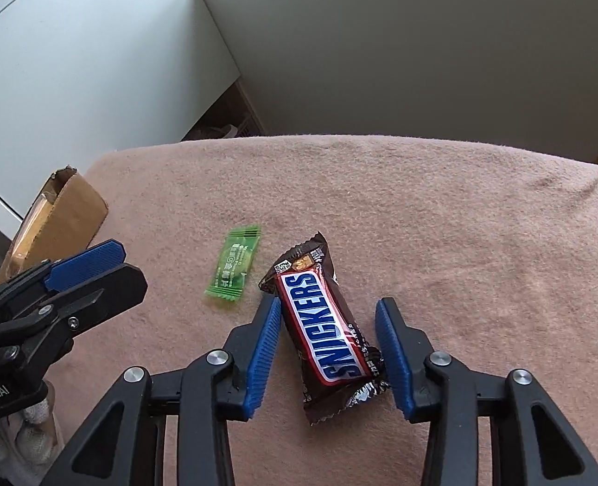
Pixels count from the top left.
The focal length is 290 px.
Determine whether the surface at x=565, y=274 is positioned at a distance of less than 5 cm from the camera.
no

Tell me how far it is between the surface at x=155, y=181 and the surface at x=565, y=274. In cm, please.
about 33.0 cm

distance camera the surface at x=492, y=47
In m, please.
about 0.352 m

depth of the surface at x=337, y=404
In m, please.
about 0.098 m

